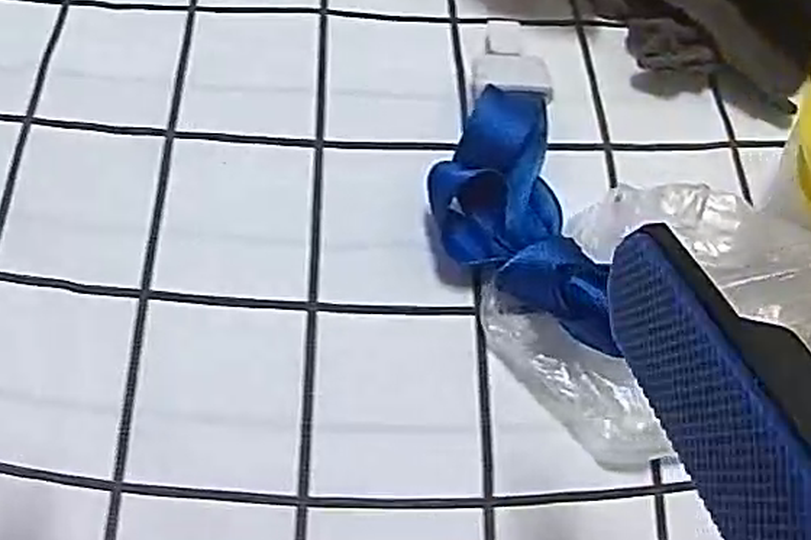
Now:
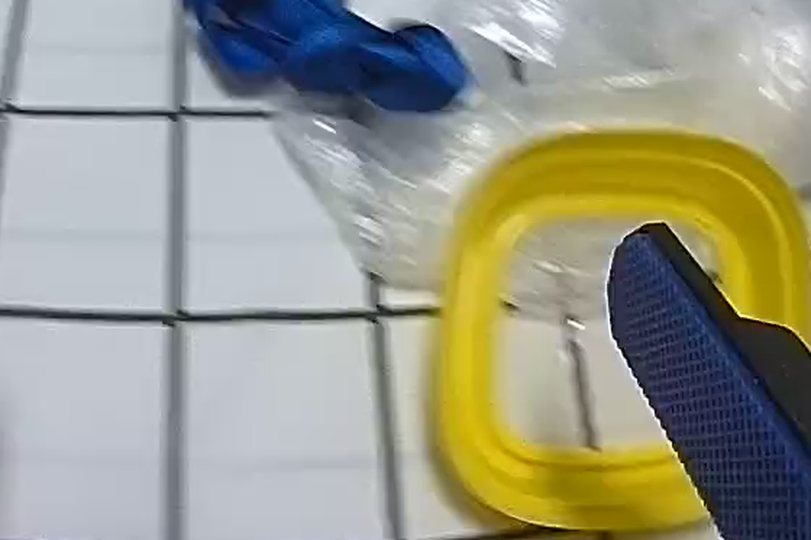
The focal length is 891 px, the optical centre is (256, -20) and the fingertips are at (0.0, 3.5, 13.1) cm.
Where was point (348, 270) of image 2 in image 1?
[588, 465]
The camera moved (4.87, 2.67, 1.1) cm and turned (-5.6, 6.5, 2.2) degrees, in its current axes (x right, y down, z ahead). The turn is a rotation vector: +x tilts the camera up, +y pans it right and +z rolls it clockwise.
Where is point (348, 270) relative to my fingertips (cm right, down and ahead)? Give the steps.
Match in image 1: (588, 465)
Lens distortion: too large to triangulate
Estimated depth ≈ 17.0 cm
Right of the camera ≈ 1.8 cm
Down from the camera ≈ 5.8 cm
Offset = (right, down, depth) - fingertips = (1.8, 5.8, 17.0) - (0.0, 3.5, 13.1) = (1.8, 2.3, 3.9) cm
Between the fingers? no
